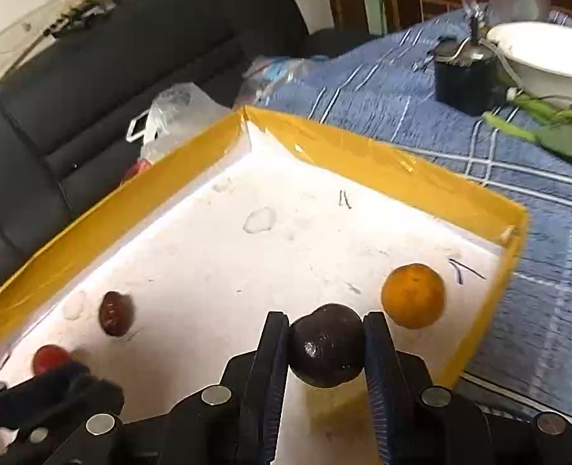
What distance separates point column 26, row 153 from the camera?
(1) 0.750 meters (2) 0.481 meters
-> 1
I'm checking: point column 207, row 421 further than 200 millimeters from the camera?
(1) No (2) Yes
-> 1
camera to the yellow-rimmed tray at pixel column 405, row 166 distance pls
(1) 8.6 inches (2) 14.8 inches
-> 1
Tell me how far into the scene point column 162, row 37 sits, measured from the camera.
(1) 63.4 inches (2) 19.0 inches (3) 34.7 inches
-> 3
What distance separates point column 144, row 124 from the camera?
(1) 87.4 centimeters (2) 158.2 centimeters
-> 1
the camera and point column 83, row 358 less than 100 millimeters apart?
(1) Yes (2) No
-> 2
